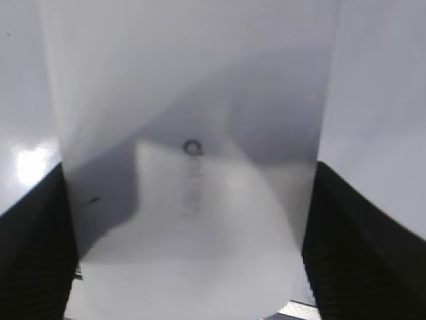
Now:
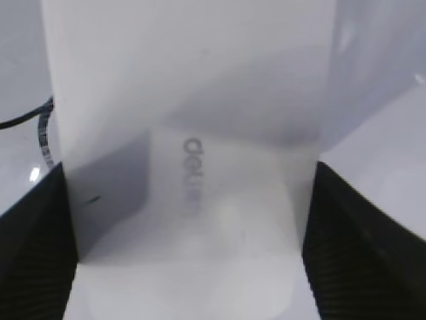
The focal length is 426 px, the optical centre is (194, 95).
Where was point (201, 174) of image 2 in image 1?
moved
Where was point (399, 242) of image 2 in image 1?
on the gripper
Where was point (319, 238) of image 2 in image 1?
on the gripper
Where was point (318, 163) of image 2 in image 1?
on the gripper
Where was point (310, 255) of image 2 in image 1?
on the gripper
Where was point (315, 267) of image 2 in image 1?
on the gripper
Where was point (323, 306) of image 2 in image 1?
on the gripper
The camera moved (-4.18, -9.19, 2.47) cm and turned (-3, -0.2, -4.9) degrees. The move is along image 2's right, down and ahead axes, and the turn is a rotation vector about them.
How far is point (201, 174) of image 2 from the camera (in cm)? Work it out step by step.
In image 1: it moved, so can't triangulate
Depth ~ 10.0 cm
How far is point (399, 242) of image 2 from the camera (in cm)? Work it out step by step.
In image 1: it moves with the camera, so can't triangulate
Depth ~ 7.9 cm
